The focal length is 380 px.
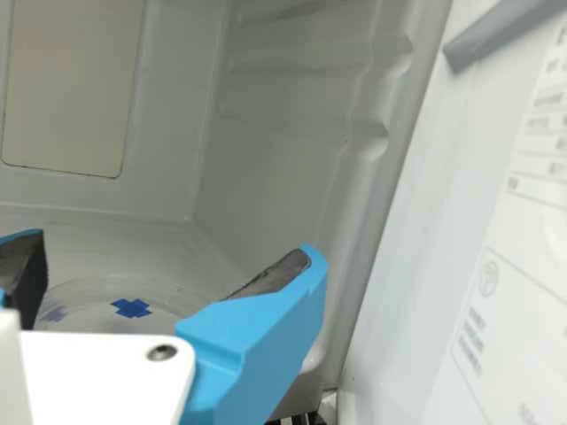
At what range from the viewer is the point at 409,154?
0.18 meters

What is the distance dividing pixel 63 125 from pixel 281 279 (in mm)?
344

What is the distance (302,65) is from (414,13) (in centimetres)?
9.9

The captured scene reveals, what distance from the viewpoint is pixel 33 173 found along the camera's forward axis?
360 mm

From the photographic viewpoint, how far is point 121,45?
362 millimetres

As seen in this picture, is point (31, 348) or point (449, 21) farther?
point (449, 21)

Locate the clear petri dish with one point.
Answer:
[100, 292]

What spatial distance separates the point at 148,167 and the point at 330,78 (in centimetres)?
23.3

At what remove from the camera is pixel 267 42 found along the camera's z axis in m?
0.33

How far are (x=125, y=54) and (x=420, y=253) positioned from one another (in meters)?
0.33

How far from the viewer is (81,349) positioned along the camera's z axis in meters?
0.07

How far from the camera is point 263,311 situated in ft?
0.28

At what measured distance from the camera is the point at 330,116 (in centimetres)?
24.7

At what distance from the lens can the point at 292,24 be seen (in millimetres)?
296

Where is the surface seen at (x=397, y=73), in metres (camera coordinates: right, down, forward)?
(0.057, -0.072, 0.202)

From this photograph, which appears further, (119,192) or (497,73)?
(119,192)

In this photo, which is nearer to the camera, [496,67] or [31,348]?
[31,348]

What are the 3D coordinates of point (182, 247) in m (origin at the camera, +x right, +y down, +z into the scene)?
(-0.097, 0.033, 0.361)
